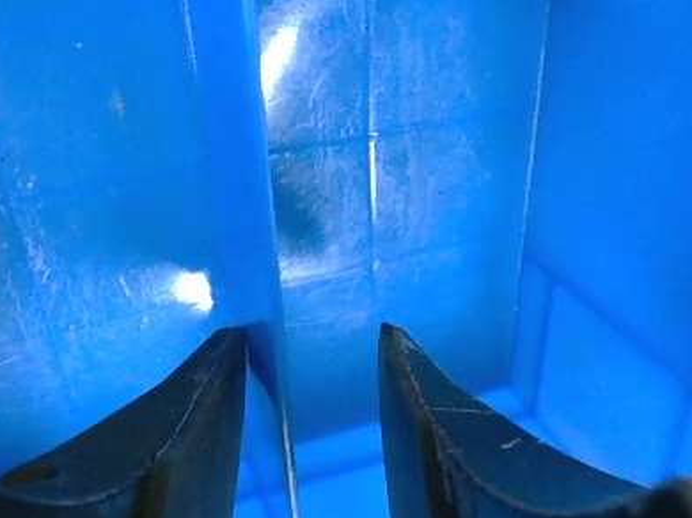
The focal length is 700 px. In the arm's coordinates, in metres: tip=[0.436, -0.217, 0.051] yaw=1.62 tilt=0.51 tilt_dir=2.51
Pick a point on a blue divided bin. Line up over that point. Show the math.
Blue divided bin: at (89, 98)
Where the gripper would land: (278, 290)
Offset right in the image ≈ -0.037 m
Offset up in the image ≈ 0.051 m
Image right, in the arm's axes = (cos(yaw), sin(yaw)) = (cos(1.62), sin(1.62)) = (-0.049, 0.999)
Image up, in the arm's axes = (-sin(yaw), cos(yaw)) = (-0.999, -0.049)
Move = offset right * image right + offset up * image up = -0.037 * (-0.049, 0.999) + 0.051 * (-0.999, -0.049) = (-0.049, -0.039) m
New position = tip + move = (0.436, -0.217) + (-0.049, -0.039) = (0.387, -0.256) m
Length of the move = sqrt((-0.049)^2 + (-0.039)^2) = 0.063 m
Lined up before the move (within 0.02 m)? 0.063 >= 0.02, so no
